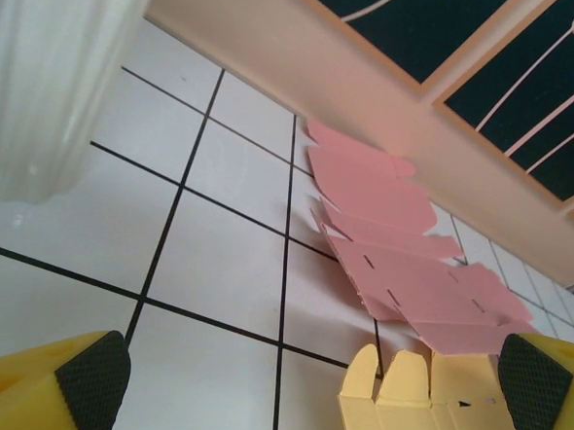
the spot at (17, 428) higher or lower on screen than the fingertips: Lower.
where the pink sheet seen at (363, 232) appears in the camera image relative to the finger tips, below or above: Above.
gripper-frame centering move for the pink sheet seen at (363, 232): Right: 5.6 centimetres, then down: 13.4 centimetres.
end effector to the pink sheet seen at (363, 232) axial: 29.4 centimetres.
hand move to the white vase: Left: 9.4 centimetres, then up: 7.1 centimetres, then forward: 9.3 centimetres.
